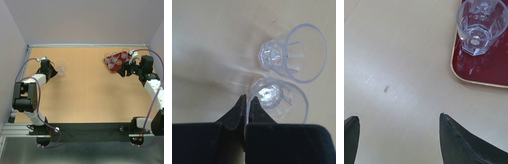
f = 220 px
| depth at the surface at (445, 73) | 348 millimeters |
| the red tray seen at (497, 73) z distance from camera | 337 millimeters |
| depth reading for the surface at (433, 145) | 320 millimeters |
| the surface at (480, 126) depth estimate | 322 millimeters |
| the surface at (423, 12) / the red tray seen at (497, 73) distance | 156 millimeters |
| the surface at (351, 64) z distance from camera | 366 millimeters |
